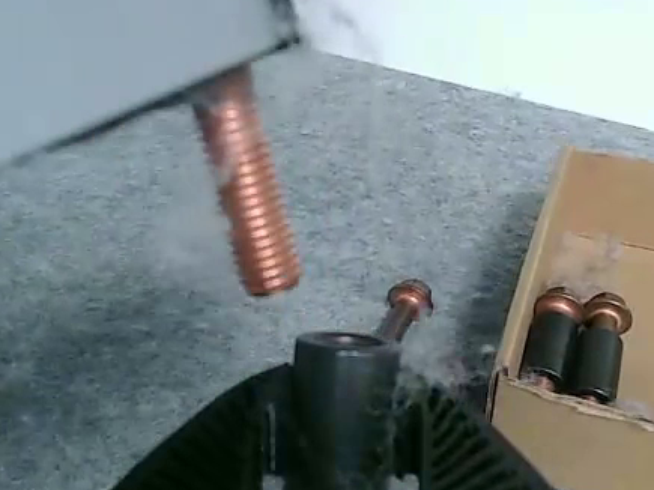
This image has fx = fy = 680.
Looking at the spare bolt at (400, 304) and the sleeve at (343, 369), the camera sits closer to the sleeve.
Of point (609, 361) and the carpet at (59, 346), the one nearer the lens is point (609, 361).
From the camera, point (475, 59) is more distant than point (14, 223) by 117 millimetres.
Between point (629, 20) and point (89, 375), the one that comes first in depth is point (89, 375).
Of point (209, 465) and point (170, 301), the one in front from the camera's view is point (209, 465).
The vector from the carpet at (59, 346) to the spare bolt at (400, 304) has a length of 144 millimetres.
